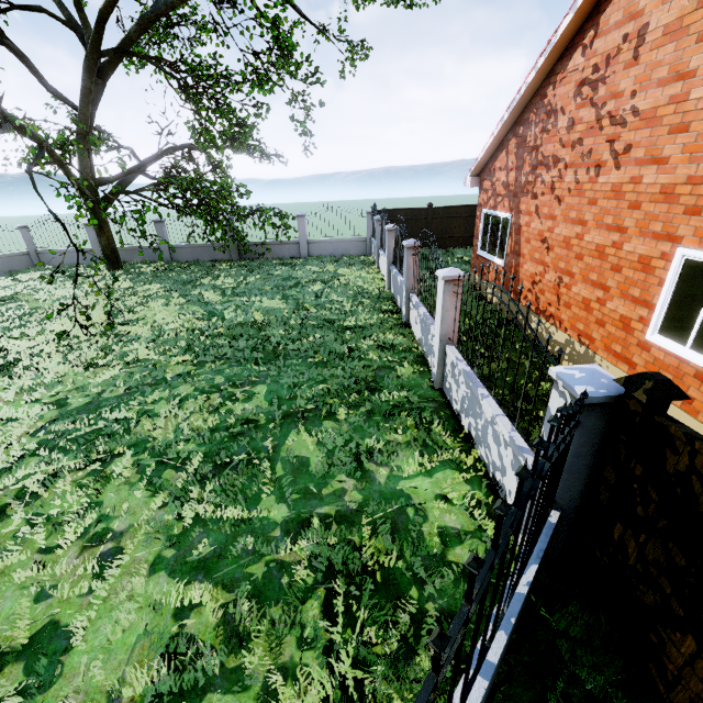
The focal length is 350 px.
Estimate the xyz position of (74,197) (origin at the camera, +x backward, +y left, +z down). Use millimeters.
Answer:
(-10133, 7995, -4449)

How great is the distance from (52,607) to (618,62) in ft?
35.5

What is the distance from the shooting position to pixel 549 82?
295 inches

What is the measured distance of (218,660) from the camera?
3.16 m

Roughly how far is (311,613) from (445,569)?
146 cm

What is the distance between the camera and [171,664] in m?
3.10

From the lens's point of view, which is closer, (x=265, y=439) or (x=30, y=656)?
(x=30, y=656)

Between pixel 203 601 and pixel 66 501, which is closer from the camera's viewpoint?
pixel 203 601

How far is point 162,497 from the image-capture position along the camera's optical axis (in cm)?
495

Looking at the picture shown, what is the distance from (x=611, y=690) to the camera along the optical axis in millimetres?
2754

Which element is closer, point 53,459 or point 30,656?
point 30,656

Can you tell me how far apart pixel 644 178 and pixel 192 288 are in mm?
14288

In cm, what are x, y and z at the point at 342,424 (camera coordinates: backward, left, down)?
(-624, 17, 130)

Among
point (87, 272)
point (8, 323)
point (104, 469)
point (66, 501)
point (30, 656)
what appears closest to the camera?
point (30, 656)

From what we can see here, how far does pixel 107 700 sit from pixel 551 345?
351 inches

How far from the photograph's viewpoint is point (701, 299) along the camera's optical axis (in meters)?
4.68

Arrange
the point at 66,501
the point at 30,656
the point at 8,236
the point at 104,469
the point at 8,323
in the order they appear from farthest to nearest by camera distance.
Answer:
1. the point at 8,236
2. the point at 8,323
3. the point at 104,469
4. the point at 66,501
5. the point at 30,656

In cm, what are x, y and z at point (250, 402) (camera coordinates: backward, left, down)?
(-698, 200, 101)

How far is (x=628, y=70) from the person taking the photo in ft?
18.2

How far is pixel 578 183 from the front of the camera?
22.4ft

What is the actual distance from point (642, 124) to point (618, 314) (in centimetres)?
292

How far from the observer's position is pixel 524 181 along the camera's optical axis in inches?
343

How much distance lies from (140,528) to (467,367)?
17.1 feet
